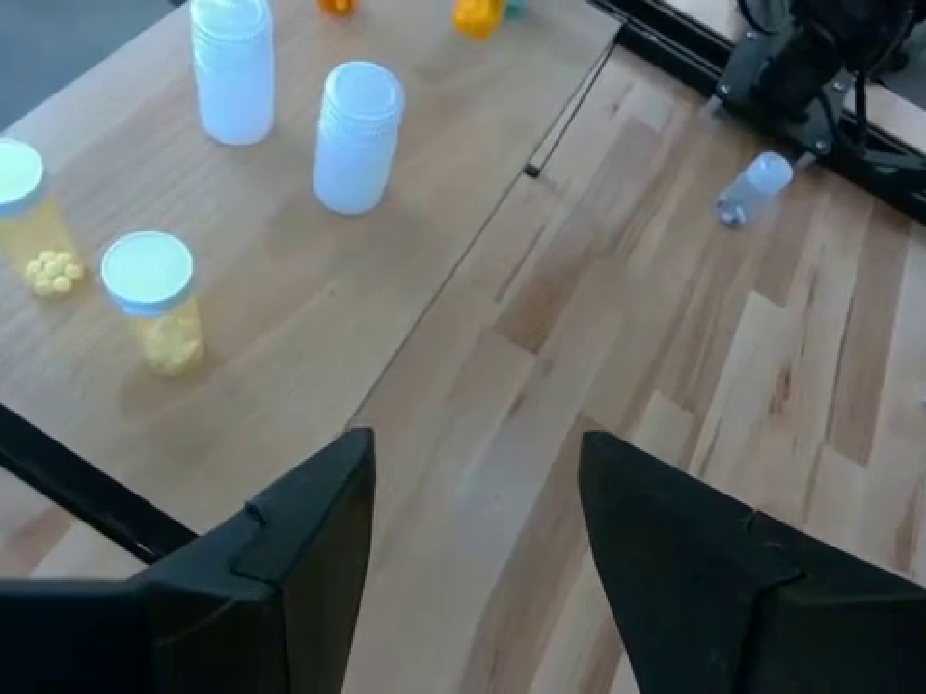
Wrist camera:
Operator: Which direction, left or right, would a camera pan that heads toward the white cap located at 147,259?
a: left b: right
Robot: a: left
Operator: If you cut the picture in two and binned the half with the white cap located at 147,259, which half, left or right, did you bin?
a: left b: right
Robot: a: left
